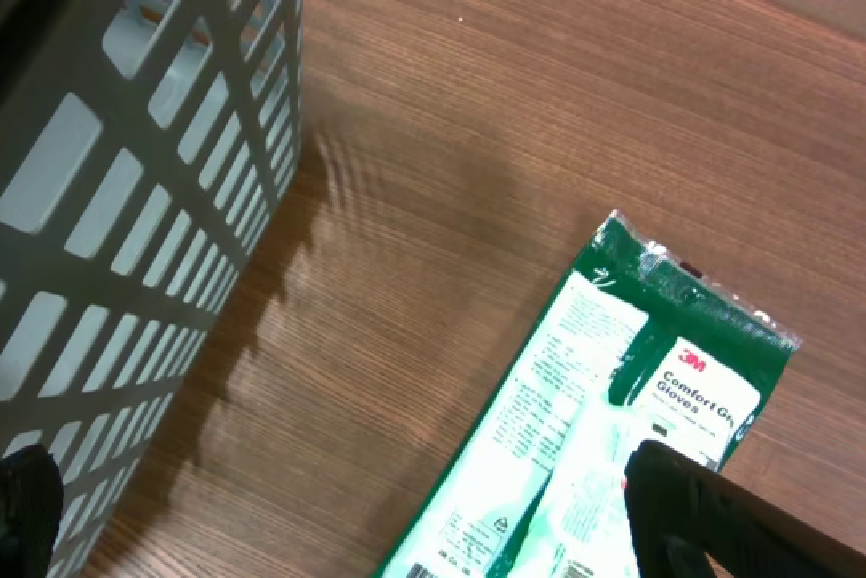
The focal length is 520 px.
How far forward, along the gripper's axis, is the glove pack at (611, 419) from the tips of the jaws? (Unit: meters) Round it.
0.15
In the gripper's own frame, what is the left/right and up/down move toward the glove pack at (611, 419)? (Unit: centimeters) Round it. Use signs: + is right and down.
(14, 11)
